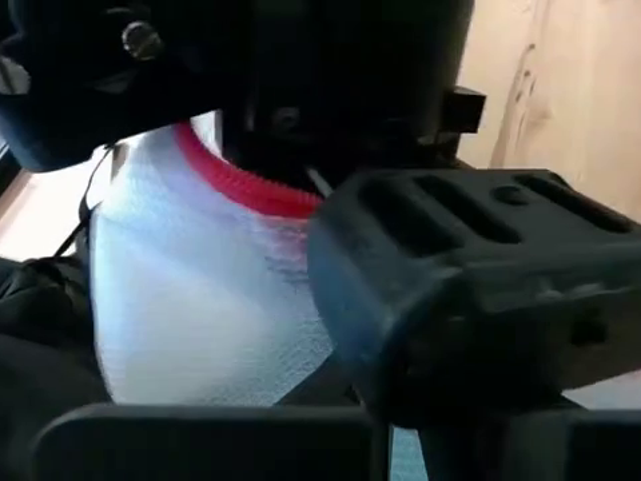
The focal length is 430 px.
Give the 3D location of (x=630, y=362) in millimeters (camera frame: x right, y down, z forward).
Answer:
(48, 19, 62)

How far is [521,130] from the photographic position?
0.258 m

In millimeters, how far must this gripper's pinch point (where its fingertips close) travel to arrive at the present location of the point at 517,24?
299

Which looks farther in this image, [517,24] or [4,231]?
[4,231]

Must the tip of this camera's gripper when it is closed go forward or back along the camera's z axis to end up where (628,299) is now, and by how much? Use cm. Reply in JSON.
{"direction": "back", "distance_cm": 5.5}

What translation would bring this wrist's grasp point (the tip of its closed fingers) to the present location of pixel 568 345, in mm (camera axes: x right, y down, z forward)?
(12, -6, -53)

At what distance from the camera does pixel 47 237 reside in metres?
0.406

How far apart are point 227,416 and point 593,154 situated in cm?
26.0

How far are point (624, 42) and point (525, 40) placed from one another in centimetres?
6.3

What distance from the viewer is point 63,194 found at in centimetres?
43.4

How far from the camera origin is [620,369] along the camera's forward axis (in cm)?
6.2

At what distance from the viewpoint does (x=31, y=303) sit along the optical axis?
23.4 centimetres

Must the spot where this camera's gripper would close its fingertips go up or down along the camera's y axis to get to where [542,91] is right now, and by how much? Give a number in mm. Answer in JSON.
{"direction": "up", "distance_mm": 117}

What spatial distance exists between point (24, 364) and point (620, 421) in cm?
23.0

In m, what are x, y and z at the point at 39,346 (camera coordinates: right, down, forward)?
(-0.133, 0.051, 0.217)

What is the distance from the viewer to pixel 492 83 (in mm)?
288

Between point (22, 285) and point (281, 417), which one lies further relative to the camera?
point (22, 285)

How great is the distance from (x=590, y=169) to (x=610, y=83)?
0.068 meters

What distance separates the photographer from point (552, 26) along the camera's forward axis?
0.294 meters

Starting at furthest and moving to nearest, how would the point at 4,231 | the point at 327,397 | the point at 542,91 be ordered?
the point at 4,231 > the point at 542,91 > the point at 327,397

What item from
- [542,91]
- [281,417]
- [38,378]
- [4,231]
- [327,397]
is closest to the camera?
[281,417]

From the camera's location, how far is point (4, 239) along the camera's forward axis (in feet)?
1.419

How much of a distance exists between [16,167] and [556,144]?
526 mm

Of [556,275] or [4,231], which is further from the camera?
[4,231]

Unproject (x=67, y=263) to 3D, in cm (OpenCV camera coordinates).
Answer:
(-18.3, 1.7, 33.3)

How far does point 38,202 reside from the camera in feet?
1.461

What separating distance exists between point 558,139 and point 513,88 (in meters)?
0.056
